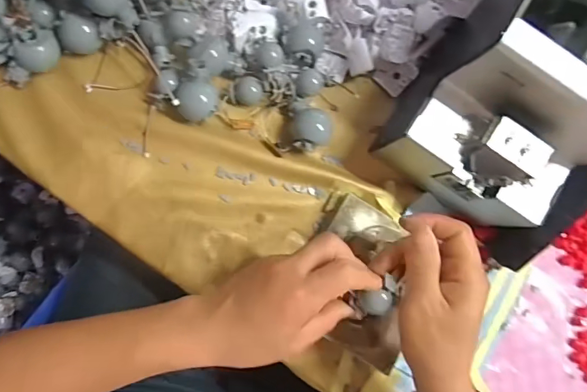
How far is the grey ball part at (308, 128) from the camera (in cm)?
38.2
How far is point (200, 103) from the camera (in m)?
0.35
